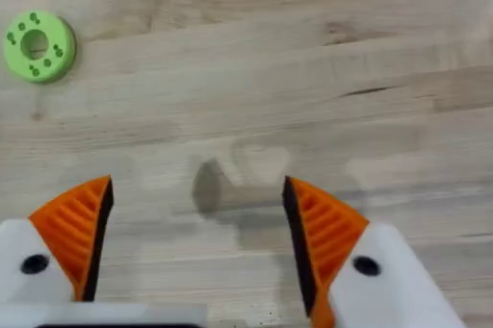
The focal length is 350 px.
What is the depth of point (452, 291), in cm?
39.4
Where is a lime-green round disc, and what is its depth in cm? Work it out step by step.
Pixel: (42, 70)
Opposite edges: (4, 46), (75, 46)
Span in pixels = 75 - 4 = 71 px
Actual span: about 9.2 cm
Depth = focal length * actual span / span in pixels = 350 * 9.2 / 71 = 45.4 cm
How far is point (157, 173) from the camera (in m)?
0.438
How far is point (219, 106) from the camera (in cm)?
42.7
